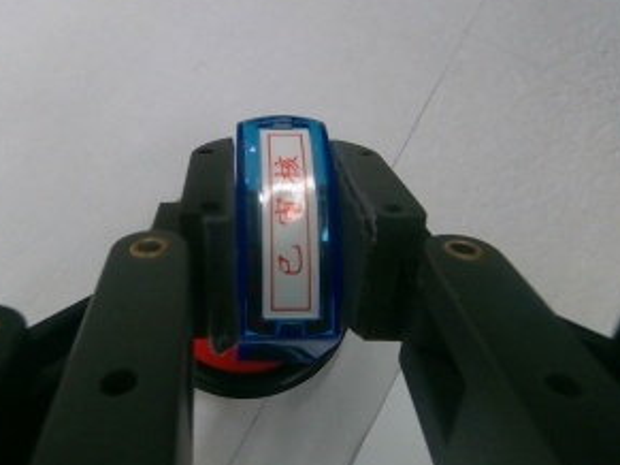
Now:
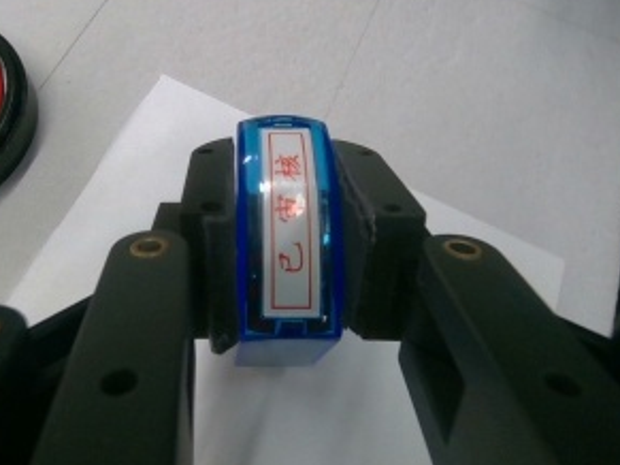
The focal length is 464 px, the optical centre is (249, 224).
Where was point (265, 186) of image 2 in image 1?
moved
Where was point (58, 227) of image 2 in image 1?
[377, 415]
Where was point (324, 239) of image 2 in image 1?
moved
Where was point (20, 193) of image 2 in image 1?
[337, 373]
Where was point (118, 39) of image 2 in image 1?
hidden
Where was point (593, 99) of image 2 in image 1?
out of view
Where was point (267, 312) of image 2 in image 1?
moved
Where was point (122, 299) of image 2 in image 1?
on the gripper
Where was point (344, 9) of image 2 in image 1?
out of view
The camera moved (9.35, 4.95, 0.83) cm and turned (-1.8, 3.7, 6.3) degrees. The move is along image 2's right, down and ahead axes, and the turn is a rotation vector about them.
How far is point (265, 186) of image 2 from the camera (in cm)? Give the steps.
Same point in image 1: it moved, so can't triangulate
Depth ≈ 8.4 cm
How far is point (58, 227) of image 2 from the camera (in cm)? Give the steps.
Same point in image 1: (377, 415)
Lens distortion: small
Without the rotation = (377, 415) rotated by (1.8, -3.7, -6.3) degrees = (363, 382)
Shift in x = 363 - 58 = 305 px
Pixels from centre = 363 - 249 = 114 px
Depth = (focal length * move right - pixels from centre * move ahead) / shift = (464 * 9.35 - 114 * 0.83) / 305 = (4338.4 - 94.62) / 305 = 4243.78 / 305 = 13.9 cm
